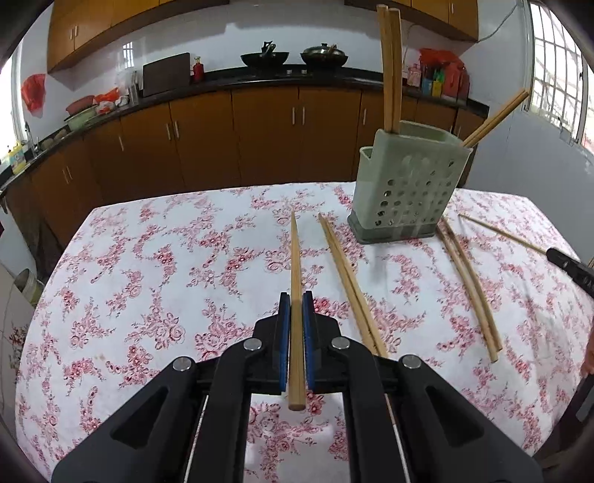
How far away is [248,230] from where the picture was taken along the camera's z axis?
292 mm

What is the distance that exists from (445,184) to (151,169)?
159.5cm

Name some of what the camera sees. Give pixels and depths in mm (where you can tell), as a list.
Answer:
- green perforated utensil holder [406,195]: 236 mm
- bamboo chopstick [296,260]
- floral tablecloth [167,279]: 231 mm

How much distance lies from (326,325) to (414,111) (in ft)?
5.342

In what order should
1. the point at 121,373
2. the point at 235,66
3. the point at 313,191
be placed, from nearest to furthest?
the point at 121,373 → the point at 313,191 → the point at 235,66

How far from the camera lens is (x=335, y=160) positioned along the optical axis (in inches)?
56.26

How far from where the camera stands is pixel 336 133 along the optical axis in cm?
129.6

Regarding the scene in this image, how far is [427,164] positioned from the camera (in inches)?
8.12

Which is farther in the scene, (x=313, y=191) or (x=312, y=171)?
(x=312, y=171)

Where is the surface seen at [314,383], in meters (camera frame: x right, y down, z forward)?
(0.006, 0.047, 0.066)

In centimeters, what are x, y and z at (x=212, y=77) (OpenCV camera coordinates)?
(-64.0, -125.7, 133.4)

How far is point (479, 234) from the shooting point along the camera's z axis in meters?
0.302

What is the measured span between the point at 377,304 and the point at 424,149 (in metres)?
0.165

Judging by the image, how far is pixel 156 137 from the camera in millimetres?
1121

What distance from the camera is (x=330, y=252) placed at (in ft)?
0.880

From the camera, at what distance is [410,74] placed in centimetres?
138.8

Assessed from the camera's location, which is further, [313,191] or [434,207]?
[313,191]

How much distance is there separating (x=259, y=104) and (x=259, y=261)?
118.7 cm
